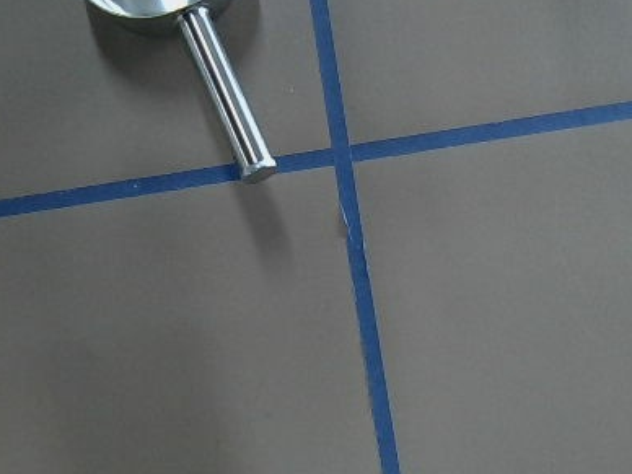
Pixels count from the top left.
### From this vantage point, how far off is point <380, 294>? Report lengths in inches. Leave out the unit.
16.5

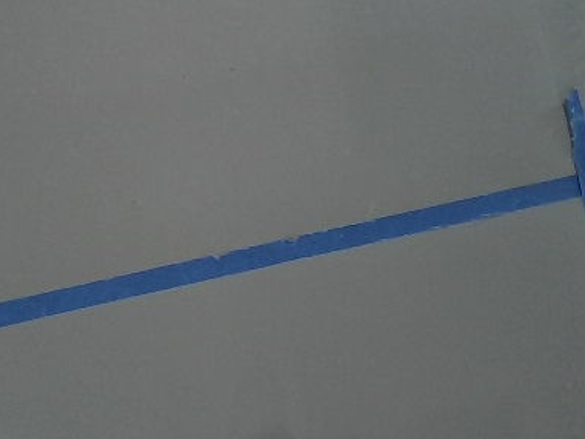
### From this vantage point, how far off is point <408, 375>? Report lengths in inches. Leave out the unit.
12.4

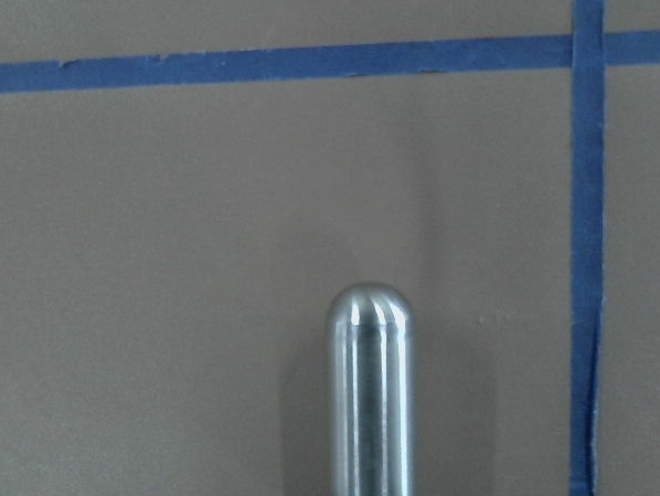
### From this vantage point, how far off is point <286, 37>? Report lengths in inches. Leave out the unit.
6.5

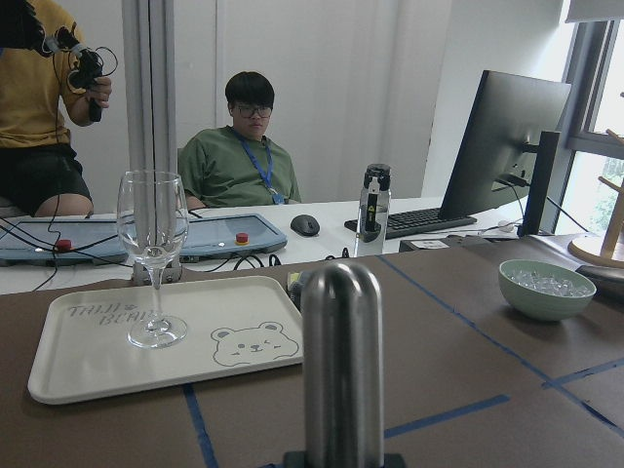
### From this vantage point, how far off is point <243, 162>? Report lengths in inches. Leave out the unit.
63.2

